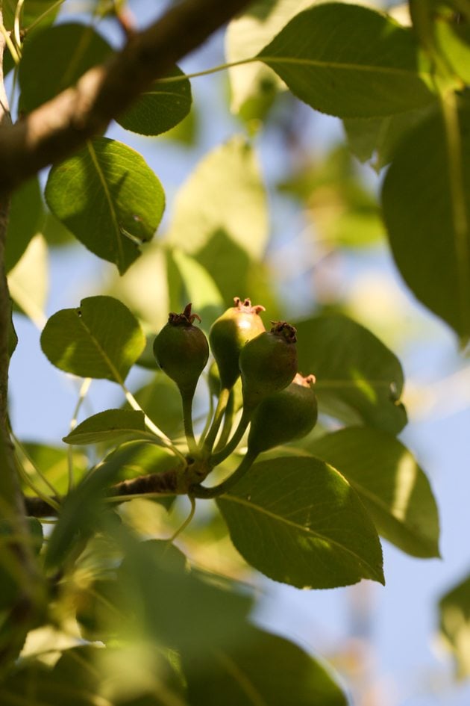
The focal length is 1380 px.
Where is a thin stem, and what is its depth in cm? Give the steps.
Pixel: (73, 425)
Opposite edges: (69, 491), (86, 377)
Size in the image = sqrt((86 - 69)^2 + (491 - 377)^2) = 115 px
Physical size: about 4.2 cm
Depth = focal length * physical size / size in the image = 1380 * 4.2 / 115 = 50.4 cm
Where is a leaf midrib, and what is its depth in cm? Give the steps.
Pixel: (342, 65)
Opposite edges: (257, 57), (426, 74)
Size in the image = sqrt((426 - 257)^2 + (74 - 57)^2) = 170 px
Physical size: about 5.0 cm
Depth = focal length * physical size / size in the image = 1380 * 5.0 / 170 = 40.6 cm
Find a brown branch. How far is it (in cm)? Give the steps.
Pixel: (121, 489)
Opposite edges: (26, 509), (183, 479)
Size in the image = sqrt((183 - 26)^2 + (509 - 479)^2) = 160 px
Physical size: about 5.1 cm
Depth = focal length * physical size / size in the image = 1380 * 5.1 / 160 = 44.0 cm
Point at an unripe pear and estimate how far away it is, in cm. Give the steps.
Pixel: (182, 350)
Opposite edges: (185, 395), (186, 306)
Size in the image = sqrt((186 - 185)^2 + (395 - 306)^2) = 89 px
Physical size: about 2.7 cm
Depth = focal length * physical size / size in the image = 1380 * 2.7 / 89 = 41.9 cm
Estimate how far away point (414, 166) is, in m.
0.386
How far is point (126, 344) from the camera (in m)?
0.454
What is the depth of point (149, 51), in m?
0.314
